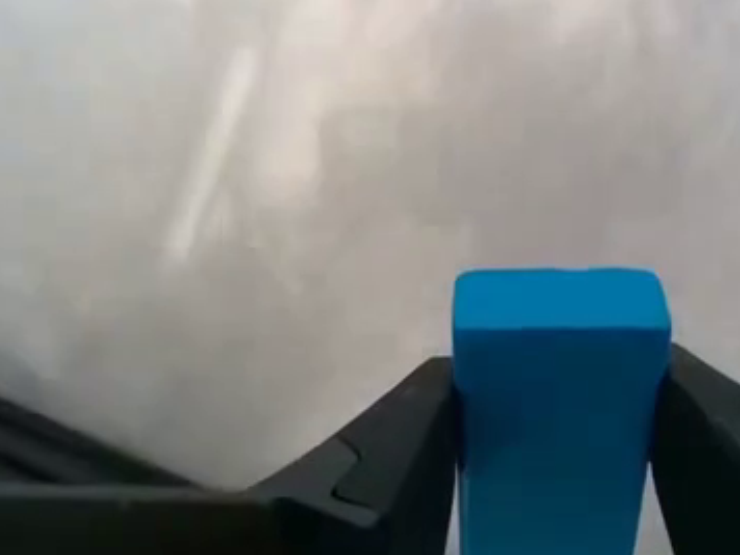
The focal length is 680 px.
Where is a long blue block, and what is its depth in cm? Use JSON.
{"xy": [564, 331], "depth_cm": 8.5}
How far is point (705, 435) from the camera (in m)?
0.078
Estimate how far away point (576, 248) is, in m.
0.182
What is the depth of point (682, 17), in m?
0.164
